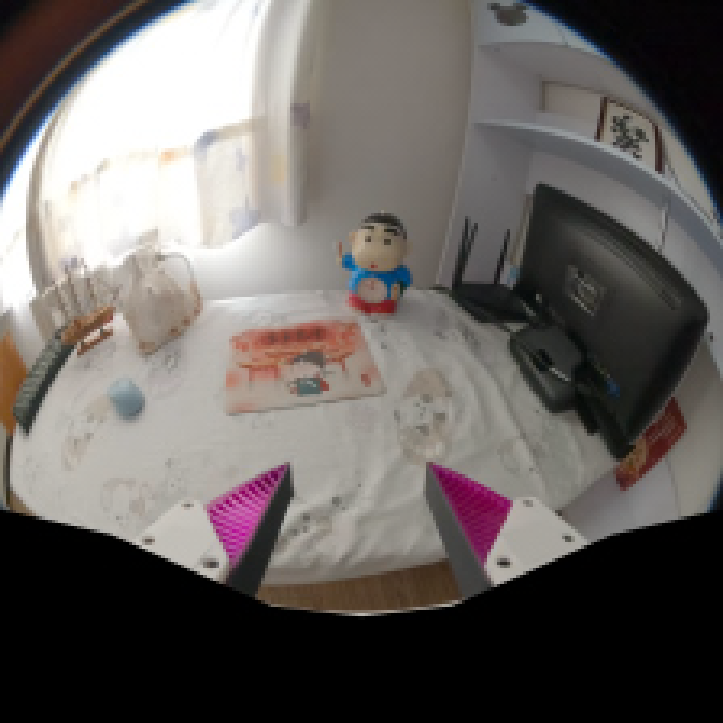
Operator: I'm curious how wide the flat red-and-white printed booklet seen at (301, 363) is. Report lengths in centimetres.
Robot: roughly 25.8 cm
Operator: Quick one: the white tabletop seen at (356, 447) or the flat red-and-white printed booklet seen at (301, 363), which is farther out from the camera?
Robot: the flat red-and-white printed booklet
